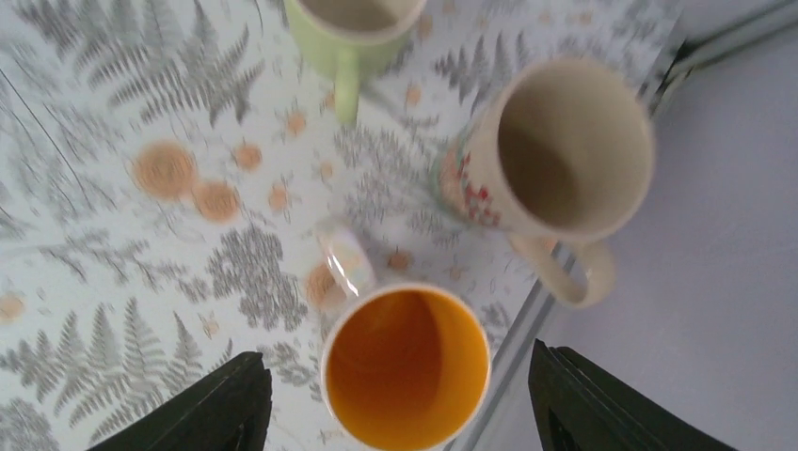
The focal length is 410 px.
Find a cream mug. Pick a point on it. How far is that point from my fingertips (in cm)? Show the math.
Where the fingertips would meet: pixel (408, 372), depth ≈ 9.5 cm
Cream mug: pixel (541, 174), depth ≈ 27.4 cm
Ahead = object depth − fingertip depth = 27.4 − 9.5 = 17.9 cm
Right of the fingertips ≈ 9.3 cm
Down from the fingertips ≈ -7.1 cm
Straight-line distance = √(ahead² + right² + down²) = √(17.9² + 9.3² + (-7.1)²) = 21.4 cm
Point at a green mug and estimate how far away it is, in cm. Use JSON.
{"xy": [347, 47], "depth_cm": 21.9}
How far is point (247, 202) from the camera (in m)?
0.297
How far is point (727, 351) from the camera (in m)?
0.241
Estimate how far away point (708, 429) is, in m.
0.229
